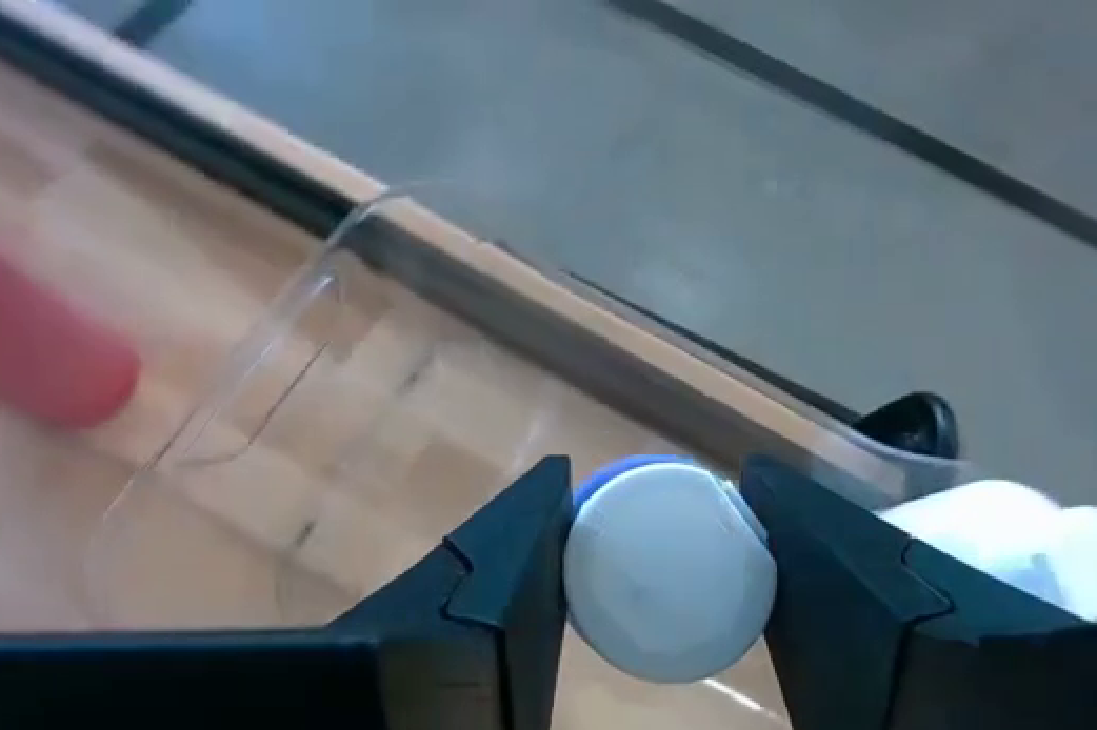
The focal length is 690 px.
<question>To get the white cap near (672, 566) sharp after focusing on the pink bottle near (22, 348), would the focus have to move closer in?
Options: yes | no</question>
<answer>yes</answer>
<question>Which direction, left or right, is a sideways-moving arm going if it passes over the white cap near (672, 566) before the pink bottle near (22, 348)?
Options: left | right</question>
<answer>left</answer>
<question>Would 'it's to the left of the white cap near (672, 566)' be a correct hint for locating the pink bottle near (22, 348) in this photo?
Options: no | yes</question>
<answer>yes</answer>
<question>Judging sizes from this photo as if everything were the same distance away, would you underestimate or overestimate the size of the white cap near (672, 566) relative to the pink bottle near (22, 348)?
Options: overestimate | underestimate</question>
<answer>overestimate</answer>
